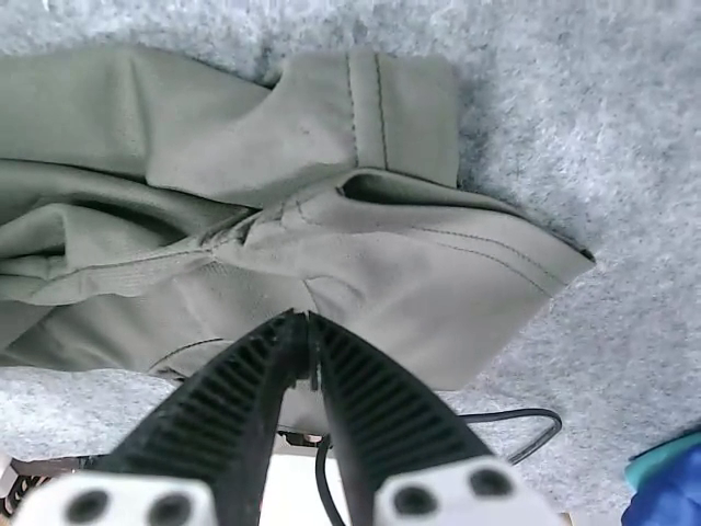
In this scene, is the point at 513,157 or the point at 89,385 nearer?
the point at 513,157

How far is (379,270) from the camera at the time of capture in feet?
0.547

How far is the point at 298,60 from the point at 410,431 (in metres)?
0.084

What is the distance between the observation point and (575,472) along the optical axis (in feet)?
0.913

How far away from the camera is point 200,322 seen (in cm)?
19.7

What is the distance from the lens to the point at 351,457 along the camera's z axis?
8.9cm

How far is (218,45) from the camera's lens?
0.439ft

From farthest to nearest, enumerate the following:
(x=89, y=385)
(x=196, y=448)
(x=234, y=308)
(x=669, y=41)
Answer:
1. (x=89, y=385)
2. (x=234, y=308)
3. (x=669, y=41)
4. (x=196, y=448)

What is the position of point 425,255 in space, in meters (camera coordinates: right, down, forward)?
(0.026, 0.000, 0.161)

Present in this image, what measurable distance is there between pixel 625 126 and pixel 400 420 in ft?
0.360

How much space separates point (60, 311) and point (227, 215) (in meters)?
0.097

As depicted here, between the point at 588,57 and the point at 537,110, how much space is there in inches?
0.70

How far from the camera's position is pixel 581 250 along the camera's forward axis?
0.168m

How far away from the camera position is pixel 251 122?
0.122 meters

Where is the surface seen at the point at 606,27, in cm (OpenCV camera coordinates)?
(6.7, -5.8, 12.7)

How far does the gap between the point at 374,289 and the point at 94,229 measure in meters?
0.092

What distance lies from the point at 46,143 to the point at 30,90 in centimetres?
1.5

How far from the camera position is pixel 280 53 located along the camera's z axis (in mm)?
134

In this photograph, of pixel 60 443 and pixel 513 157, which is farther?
pixel 60 443

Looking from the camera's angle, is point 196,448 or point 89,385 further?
point 89,385

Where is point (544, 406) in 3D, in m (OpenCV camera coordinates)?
(0.095, 0.071, 0.237)

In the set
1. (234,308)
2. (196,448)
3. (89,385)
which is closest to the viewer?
(196,448)

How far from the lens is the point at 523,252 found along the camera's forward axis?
15.7cm
